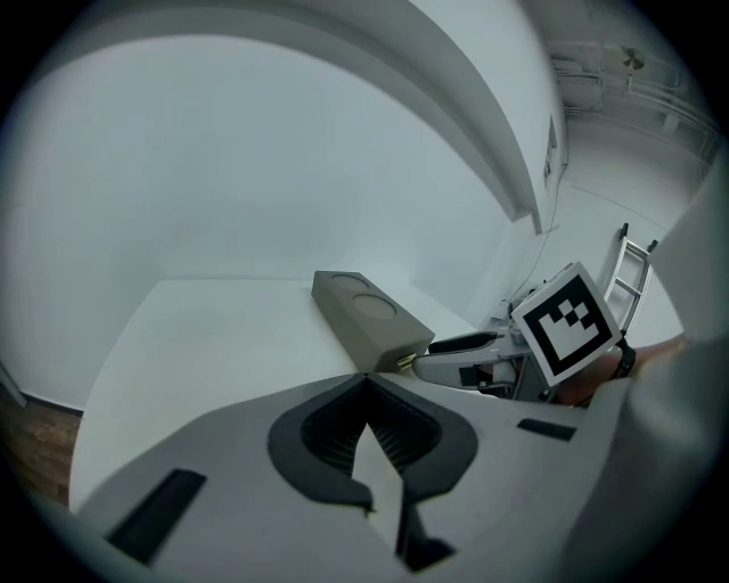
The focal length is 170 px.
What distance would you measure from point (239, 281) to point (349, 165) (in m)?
0.391

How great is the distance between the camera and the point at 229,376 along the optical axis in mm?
170

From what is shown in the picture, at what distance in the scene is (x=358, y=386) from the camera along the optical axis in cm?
9.3

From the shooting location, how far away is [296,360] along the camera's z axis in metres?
0.230

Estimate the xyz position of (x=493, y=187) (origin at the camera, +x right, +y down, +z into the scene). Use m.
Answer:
(0.679, -0.549, 0.696)

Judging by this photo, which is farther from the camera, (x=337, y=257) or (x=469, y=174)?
(x=469, y=174)

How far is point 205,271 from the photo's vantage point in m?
0.319

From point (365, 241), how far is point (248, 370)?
0.437 meters

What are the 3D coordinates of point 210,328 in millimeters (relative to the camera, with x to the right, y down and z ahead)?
(-247, 59, 217)

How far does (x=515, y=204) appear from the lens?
905 millimetres

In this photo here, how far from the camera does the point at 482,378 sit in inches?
5.25

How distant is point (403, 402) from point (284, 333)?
0.251m

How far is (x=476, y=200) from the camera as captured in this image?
67.6 centimetres

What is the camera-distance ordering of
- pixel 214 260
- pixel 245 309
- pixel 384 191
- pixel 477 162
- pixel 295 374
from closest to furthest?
pixel 295 374 → pixel 245 309 → pixel 214 260 → pixel 384 191 → pixel 477 162

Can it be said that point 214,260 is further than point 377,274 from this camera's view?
No

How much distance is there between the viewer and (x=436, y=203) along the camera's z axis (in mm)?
569

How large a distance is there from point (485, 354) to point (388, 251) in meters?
0.483

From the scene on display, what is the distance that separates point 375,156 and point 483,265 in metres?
1.016

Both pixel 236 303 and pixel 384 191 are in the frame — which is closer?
pixel 236 303

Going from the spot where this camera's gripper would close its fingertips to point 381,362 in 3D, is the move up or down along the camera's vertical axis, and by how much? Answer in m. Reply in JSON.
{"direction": "down", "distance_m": 0.037}

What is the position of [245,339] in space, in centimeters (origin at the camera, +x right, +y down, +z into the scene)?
(-18.3, 7.5, 22.9)

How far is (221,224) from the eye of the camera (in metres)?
0.298

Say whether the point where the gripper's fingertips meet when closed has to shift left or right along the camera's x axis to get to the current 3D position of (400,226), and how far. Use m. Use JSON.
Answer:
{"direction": "right", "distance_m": 0.111}

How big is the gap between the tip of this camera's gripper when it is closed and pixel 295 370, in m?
0.156

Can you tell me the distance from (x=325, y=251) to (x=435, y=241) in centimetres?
46.1

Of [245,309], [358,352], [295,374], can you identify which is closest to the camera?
[295,374]

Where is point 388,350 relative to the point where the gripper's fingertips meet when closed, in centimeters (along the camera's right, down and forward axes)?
(2.2, 2.0, 9.7)
